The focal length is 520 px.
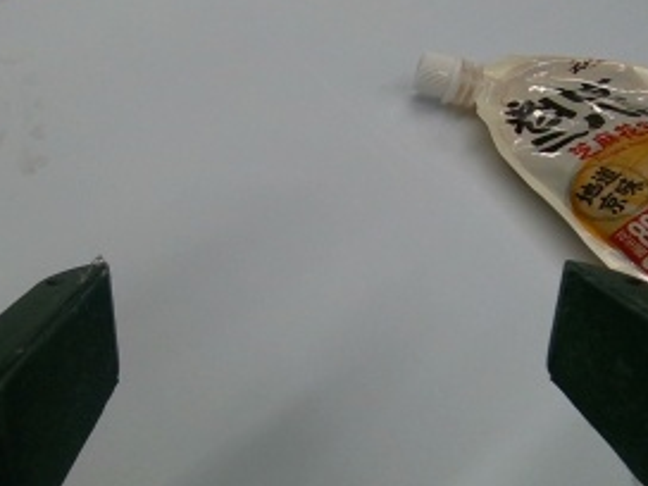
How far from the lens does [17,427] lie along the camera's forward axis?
6.2 cm

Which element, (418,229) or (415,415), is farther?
(418,229)

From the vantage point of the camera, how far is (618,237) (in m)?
0.18

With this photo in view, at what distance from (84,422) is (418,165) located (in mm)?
168

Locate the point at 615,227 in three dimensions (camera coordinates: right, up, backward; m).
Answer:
(0.096, 0.005, -0.181)

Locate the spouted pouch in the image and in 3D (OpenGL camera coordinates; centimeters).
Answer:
[630,175], at (10.5, 2.3, -18.9)

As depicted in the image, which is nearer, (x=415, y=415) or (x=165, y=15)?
(x=415, y=415)

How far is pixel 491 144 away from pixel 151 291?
0.497 feet

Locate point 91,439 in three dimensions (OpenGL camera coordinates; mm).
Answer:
(-68, -57, -143)

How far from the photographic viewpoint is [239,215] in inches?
7.84

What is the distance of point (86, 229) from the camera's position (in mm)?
193

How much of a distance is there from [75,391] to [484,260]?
0.479 ft

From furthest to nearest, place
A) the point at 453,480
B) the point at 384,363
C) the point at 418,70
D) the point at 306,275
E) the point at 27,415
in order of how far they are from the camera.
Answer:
the point at 418,70 → the point at 306,275 → the point at 384,363 → the point at 453,480 → the point at 27,415

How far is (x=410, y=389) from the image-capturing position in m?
0.16

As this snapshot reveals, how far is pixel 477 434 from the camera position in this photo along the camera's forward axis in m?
0.15

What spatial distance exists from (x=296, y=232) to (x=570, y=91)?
0.14 metres

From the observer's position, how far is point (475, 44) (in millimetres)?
275

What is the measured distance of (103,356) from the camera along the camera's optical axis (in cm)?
8.8
